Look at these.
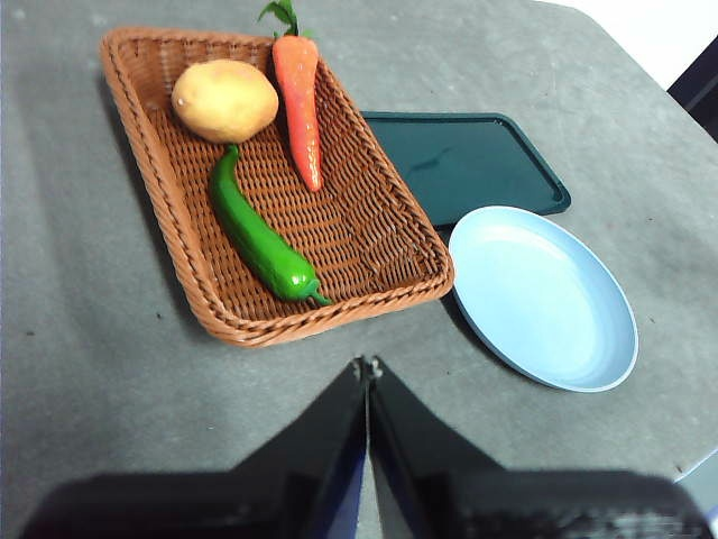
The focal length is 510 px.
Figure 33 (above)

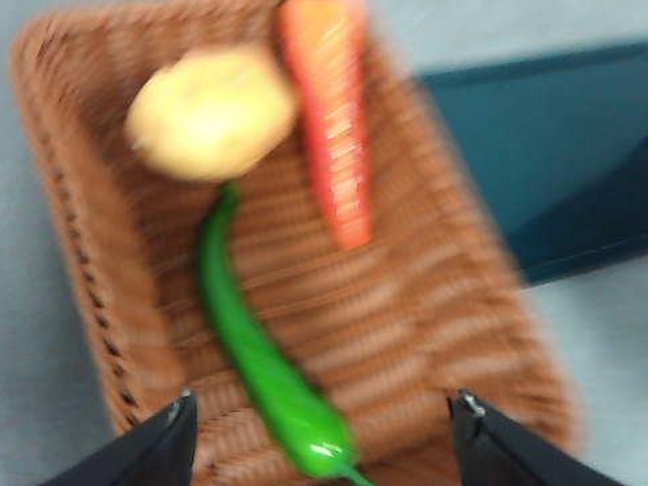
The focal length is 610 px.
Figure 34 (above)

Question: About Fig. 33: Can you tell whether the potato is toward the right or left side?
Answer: left

